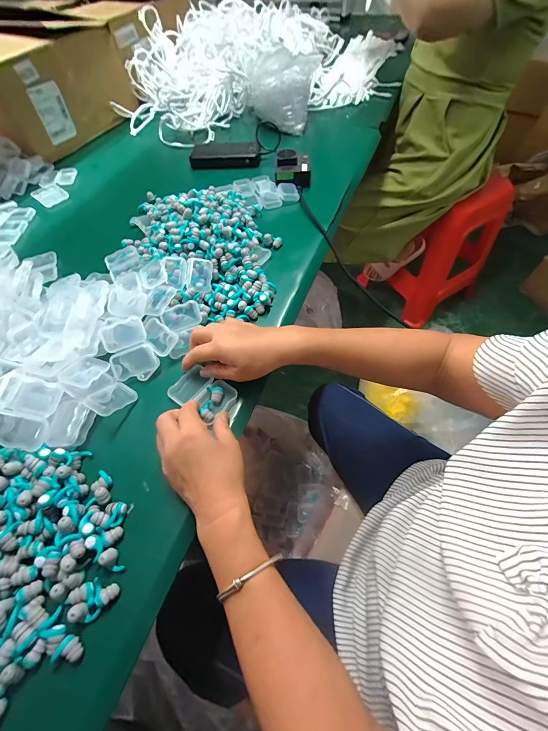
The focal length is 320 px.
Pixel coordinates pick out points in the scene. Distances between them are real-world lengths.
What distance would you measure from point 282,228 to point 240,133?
0.49m

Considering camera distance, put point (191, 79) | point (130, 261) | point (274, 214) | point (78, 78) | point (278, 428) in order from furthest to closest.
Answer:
point (191, 79), point (78, 78), point (278, 428), point (274, 214), point (130, 261)

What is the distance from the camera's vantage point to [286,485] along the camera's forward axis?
0.69 metres

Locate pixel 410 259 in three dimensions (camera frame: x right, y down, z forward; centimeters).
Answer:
(55.0, -42.6, 126.8)

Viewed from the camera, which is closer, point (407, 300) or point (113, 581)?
point (113, 581)

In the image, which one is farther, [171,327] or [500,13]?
[500,13]

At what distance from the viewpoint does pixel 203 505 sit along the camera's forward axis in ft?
0.92

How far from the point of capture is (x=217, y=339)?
364 mm

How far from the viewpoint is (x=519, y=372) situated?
26.7cm

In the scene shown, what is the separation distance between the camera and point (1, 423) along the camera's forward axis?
1.127 feet

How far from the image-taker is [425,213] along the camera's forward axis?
987mm

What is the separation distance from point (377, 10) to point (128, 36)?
1.04 m

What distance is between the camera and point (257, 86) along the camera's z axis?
750mm

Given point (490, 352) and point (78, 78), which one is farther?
point (78, 78)

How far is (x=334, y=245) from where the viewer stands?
1.06 metres

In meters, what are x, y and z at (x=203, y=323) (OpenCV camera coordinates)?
(-0.100, -0.060, 0.450)

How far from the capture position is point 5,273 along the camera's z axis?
0.51 metres

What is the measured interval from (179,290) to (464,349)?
0.38 meters

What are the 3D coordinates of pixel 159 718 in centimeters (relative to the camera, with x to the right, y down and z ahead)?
(-25.7, 79.4, 70.8)

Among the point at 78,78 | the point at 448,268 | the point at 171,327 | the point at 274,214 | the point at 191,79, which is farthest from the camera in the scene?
the point at 448,268

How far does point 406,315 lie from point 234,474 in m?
1.25

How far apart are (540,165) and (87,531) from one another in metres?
2.28

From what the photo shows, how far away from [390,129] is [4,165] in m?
1.00
